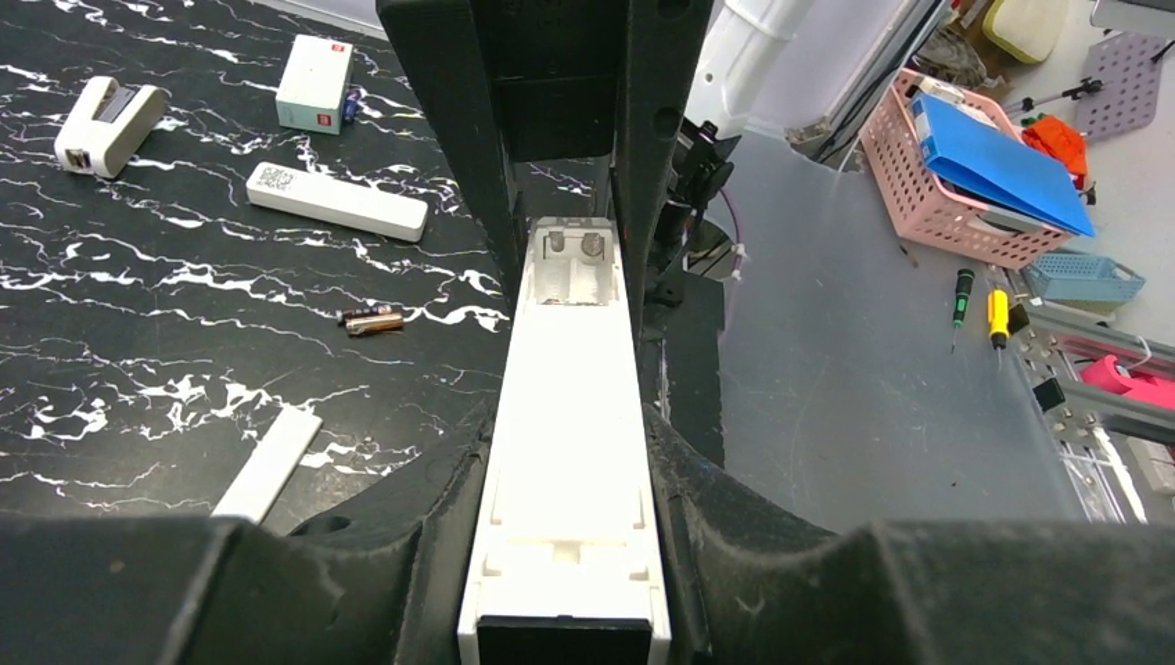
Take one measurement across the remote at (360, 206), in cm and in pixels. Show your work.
Physical span ~ 15.0 cm
Opposite edges: (249, 180), (424, 222)
Apparent span = sqrt((424 - 249)**2 + (222 - 180)**2) = 180 px
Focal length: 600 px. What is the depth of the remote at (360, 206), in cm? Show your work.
Distance from the camera = focal length * physical span / apparent span = 600 * 15.0 / 180 = 50.0 cm
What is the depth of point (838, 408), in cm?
56.7
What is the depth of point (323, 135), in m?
0.59
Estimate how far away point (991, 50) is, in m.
2.65
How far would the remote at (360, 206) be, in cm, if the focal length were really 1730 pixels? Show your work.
Distance from the camera = focal length * physical span / apparent span = 1730 * 15.0 / 180 = 144.2 cm
